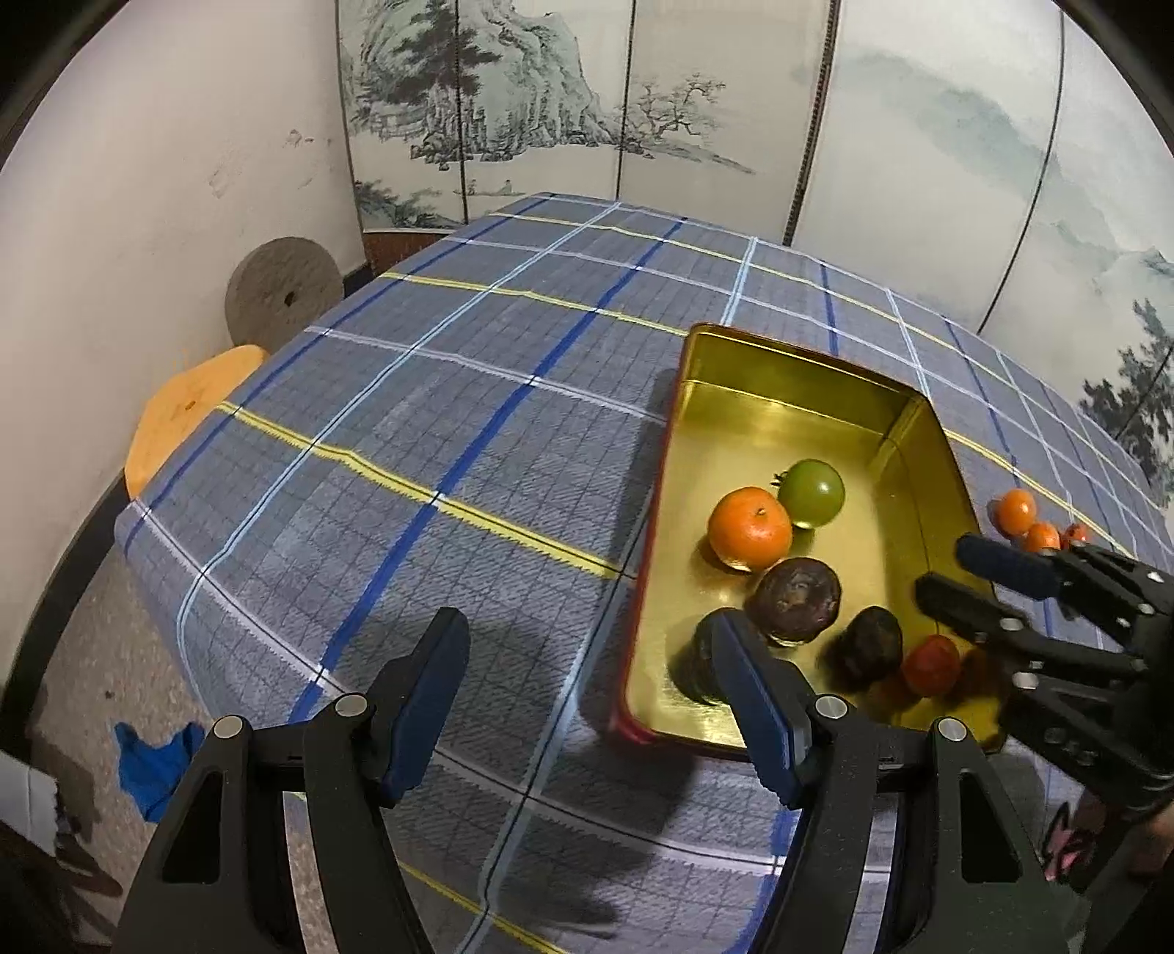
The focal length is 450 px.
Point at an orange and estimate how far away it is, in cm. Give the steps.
Position in the image: (748, 534)
Endpoints: (730, 492), (768, 567)
Size in the image = sqrt((768 - 730)^2 + (567 - 492)^2) = 84 px
Actual size ≈ 3.8 cm
Depth = focal length * actual size / size in the image = 450 * 3.8 / 84 = 20.4 cm
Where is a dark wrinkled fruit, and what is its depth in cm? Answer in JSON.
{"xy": [792, 604], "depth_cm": 17.4}
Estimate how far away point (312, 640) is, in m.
0.173
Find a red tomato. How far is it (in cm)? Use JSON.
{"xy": [931, 671], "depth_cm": 15.1}
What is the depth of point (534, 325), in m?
0.335
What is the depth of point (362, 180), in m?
1.160
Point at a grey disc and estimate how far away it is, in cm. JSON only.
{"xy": [283, 286], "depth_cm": 110.3}
